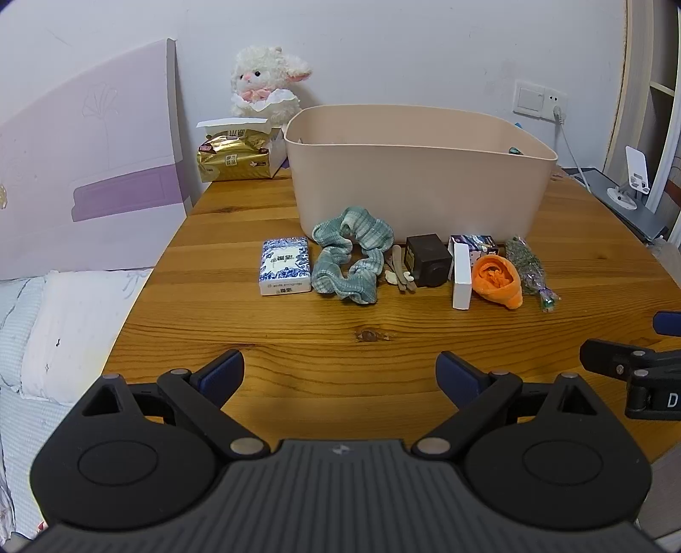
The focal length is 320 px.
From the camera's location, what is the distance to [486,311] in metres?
0.28

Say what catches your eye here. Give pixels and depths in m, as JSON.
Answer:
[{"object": "bin", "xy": [416, 170], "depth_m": 0.276}]

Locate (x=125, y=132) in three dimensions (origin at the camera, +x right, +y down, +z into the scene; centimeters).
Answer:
(-50.2, -33.5, 55.1)

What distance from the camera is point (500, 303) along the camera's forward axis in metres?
0.27

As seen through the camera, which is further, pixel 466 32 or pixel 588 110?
pixel 588 110

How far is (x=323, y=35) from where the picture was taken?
534mm

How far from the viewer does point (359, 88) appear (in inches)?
24.50

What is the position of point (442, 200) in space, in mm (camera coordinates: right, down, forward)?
(98, -76, 298)

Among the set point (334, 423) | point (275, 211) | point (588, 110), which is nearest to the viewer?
point (334, 423)

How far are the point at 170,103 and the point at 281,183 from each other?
364 mm

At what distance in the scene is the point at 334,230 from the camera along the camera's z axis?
29.1cm

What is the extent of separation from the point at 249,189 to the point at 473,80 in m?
0.57

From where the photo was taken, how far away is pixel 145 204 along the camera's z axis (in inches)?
25.46

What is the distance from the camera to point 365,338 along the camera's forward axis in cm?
26.0

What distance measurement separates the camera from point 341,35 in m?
0.54

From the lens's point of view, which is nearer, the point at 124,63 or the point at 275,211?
the point at 275,211

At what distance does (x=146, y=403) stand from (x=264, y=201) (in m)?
0.40

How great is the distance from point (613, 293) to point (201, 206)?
1.924 ft
